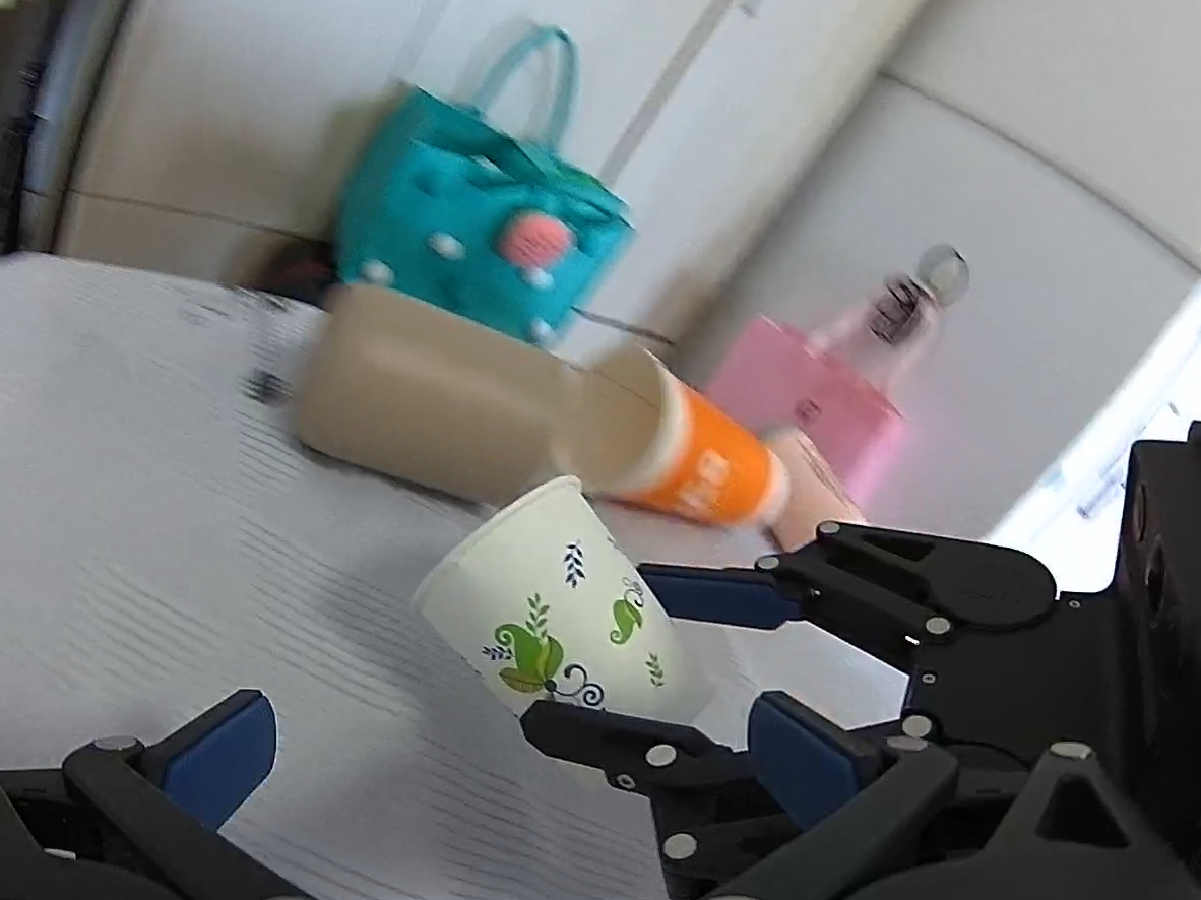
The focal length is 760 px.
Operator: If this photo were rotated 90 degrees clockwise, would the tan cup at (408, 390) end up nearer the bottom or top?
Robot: top
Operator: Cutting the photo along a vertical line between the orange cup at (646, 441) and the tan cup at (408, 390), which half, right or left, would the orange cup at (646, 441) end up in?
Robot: right
